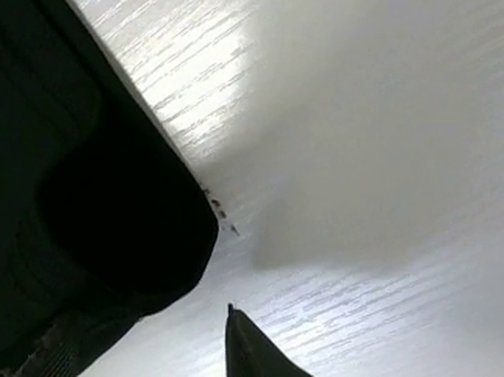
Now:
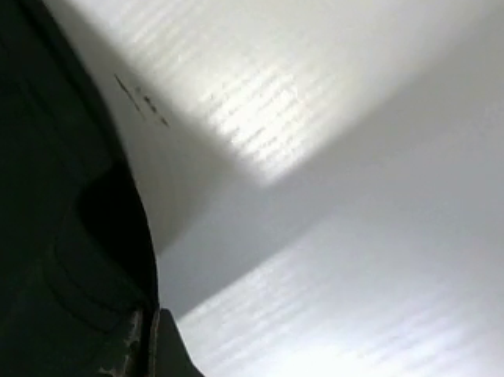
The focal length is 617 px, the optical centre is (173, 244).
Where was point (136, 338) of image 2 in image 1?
on the gripper
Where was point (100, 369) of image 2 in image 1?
on the gripper
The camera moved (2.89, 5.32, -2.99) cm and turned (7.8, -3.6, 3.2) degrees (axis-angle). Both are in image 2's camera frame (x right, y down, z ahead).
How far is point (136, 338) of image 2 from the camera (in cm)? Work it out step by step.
Match in image 1: it moves with the camera, so can't triangulate
Estimated depth: about 12.3 cm
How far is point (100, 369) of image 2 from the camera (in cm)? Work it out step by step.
Match in image 1: it moves with the camera, so can't triangulate
Estimated depth: about 10.3 cm
